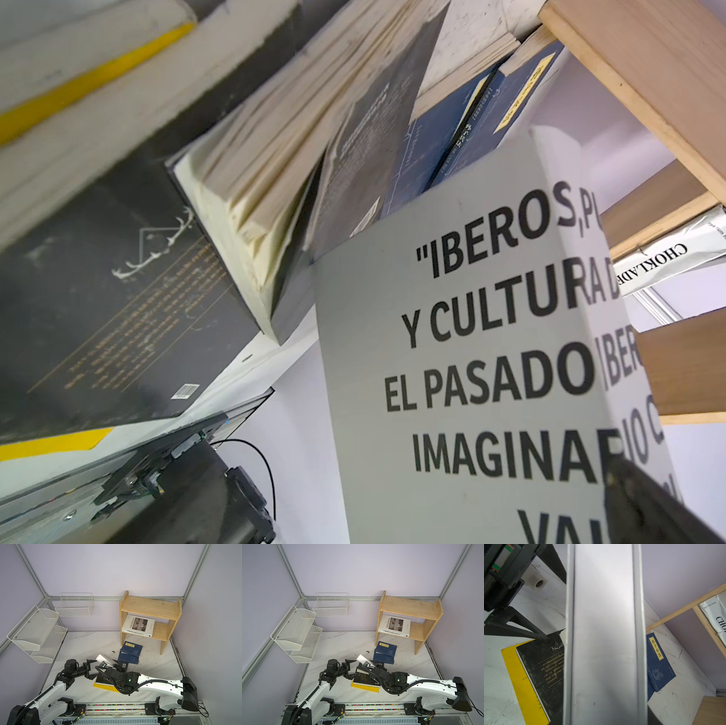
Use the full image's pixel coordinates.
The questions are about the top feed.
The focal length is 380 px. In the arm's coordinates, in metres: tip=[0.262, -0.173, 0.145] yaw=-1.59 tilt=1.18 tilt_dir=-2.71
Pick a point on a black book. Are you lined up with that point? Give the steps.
Black book: pixel (81, 307)
Spot straight below the gripper: (152, 199)
Error right in the image ≈ -0.036 m
Error up in the image ≈ -0.008 m
Image right, in the arm's axes = (cos(yaw), sin(yaw)) = (cos(-1.59), sin(-1.59)) = (-0.019, -1.000)
Image up, in the arm's axes = (-sin(yaw), cos(yaw)) = (1.000, -0.019)
Move = error right · image right + error up · image up = -0.036 · (-0.019, -1.000) + (-0.008) · (1.000, -0.019) = (-0.007, 0.036) m
Target = tip + move = (0.262, -0.173) + (-0.007, 0.036) = (0.255, -0.137) m
Length of the move = √((-0.007)² + 0.036²) = 0.037 m
Lined up (within 0.02 m)? 0.037 ≥ 0.02, so no
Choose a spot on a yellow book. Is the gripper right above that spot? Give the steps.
Yellow book: pixel (46, 93)
Spot straight below the gripper: (152, 199)
Error right in the image ≈ 0.004 m
Error up in the image ≈ 0.021 m
Image right, in the arm's axes = (cos(yaw), sin(yaw)) = (cos(-1.59), sin(-1.59)) = (-0.019, -1.000)
Image up, in the arm's axes = (-sin(yaw), cos(yaw)) = (1.000, -0.019)
Move = error right · image right + error up · image up = 0.004 · (-0.019, -1.000) + 0.021 · (1.000, -0.019) = (0.021, -0.004) m
Target = tip + move = (0.262, -0.173) + (0.021, -0.004) = (0.283, -0.177) m
Length of the move = √(0.021² + (-0.004)²) = 0.021 m
Lined up (within 0.02 m)? 0.021 ≥ 0.02, so no
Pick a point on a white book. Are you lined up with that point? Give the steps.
White book: pixel (461, 377)
Spot straight below the gripper: (152, 199)
Error right in the image ≈ 0.024 m
Error up in the image ≈ -0.046 m
Image right, in the arm's axes = (cos(yaw), sin(yaw)) = (cos(-1.59), sin(-1.59)) = (-0.019, -1.000)
Image up, in the arm's axes = (-sin(yaw), cos(yaw)) = (1.000, -0.019)
Move = error right · image right + error up · image up = 0.024 · (-0.019, -1.000) + (-0.046) · (1.000, -0.019) = (-0.046, -0.023) m
Target = tip + move = (0.262, -0.173) + (-0.046, -0.023) = (0.216, -0.196) m
Length of the move = √((-0.046)² + (-0.023)²) = 0.051 m
Lined up (within 0.02 m)? 0.051 ≥ 0.02, so no
